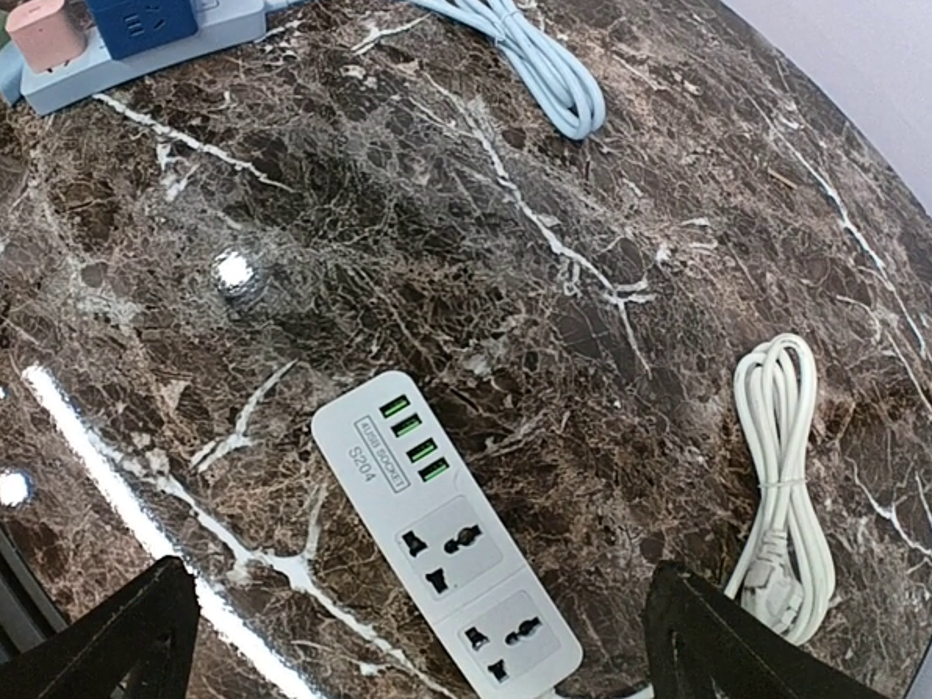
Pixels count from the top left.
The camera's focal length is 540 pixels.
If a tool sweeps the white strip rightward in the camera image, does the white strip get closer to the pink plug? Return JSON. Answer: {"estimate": "no"}
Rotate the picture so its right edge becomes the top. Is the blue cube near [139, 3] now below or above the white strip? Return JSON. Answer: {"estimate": "below"}
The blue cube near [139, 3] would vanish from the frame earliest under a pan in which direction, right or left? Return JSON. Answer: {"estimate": "right"}
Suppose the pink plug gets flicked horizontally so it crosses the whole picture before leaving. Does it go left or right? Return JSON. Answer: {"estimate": "right"}
